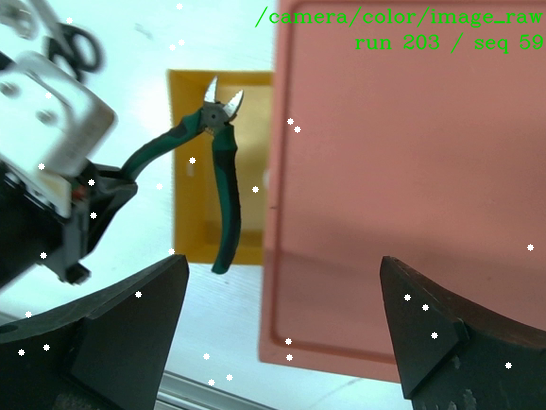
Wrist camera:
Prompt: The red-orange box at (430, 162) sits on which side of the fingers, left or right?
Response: right

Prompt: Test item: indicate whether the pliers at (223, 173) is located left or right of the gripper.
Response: left

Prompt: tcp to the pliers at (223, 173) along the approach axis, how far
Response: 12.3 cm

